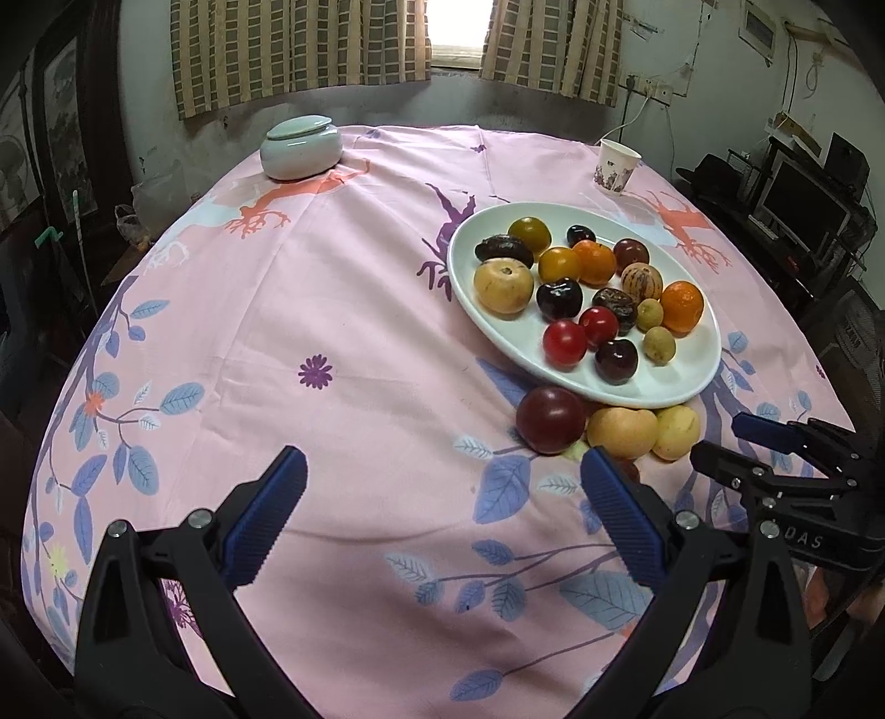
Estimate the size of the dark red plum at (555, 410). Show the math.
True size ~ 3.9 cm
Edge pixels: (532, 449), (568, 390)
Size in the image = sqrt((568 - 532)**2 + (449 - 390)**2) = 69 px
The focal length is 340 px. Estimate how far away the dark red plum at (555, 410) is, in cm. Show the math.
Depth = focal length * true size / size in the image = 340 * 3.9 / 69 = 19.2 cm
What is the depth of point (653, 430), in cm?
17.5
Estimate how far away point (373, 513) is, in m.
0.166
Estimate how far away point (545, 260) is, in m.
0.269
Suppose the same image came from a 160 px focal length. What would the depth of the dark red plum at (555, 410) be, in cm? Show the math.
Depth = focal length * true size / size in the image = 160 * 3.9 / 69 = 9.0 cm
